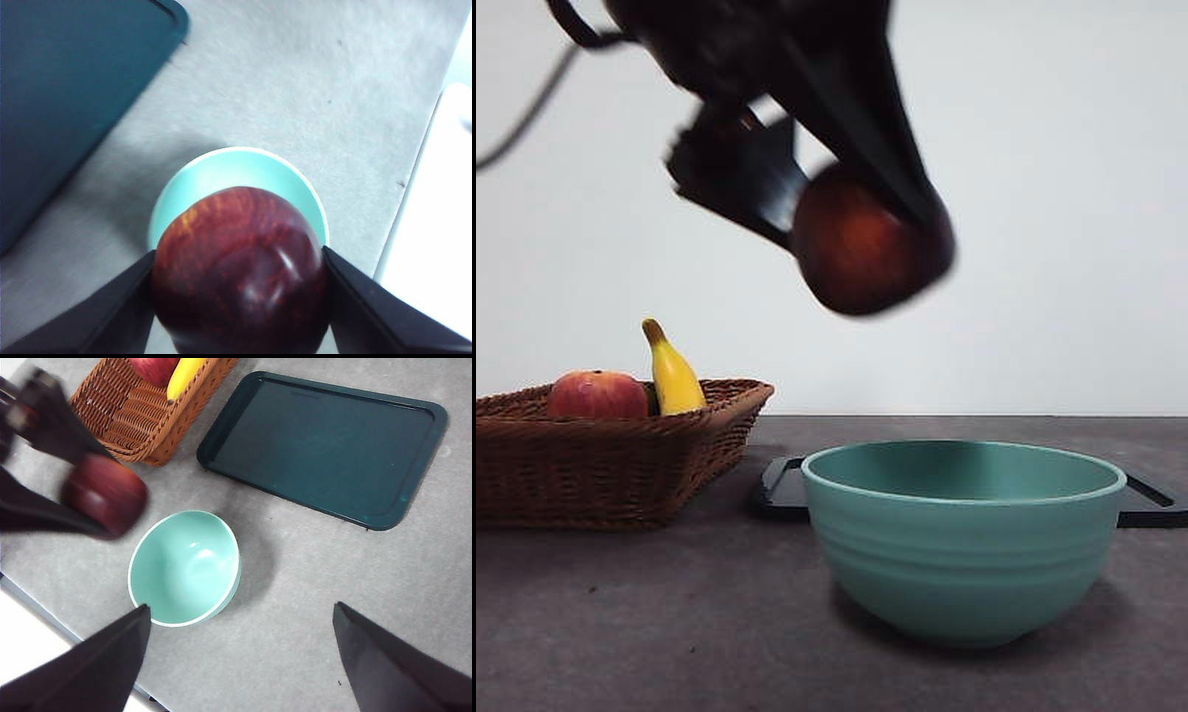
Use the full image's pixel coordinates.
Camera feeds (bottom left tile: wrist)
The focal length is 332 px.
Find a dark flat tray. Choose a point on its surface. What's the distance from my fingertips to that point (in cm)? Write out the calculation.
Where the fingertips would meet: pixel (244, 614), depth ≈ 12.3 cm
Dark flat tray: pixel (325, 447), depth ≈ 39.2 cm
Ahead = object depth − fingertip depth = 39.2 − 12.3 = 26.9 cm
Right of the fingertips ≈ 9.7 cm
Down from the fingertips ≈ -13.2 cm
Straight-line distance = √(ahead² + right² + down²) = √(26.9² + 9.7² + (-13.2)²) = 31.5 cm
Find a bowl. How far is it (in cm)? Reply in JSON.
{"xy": [185, 567], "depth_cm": 37.7}
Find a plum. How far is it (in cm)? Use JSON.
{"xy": [107, 498], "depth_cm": 20.5}
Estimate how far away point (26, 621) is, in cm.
43.3
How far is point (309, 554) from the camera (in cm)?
35.1
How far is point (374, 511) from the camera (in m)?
0.344
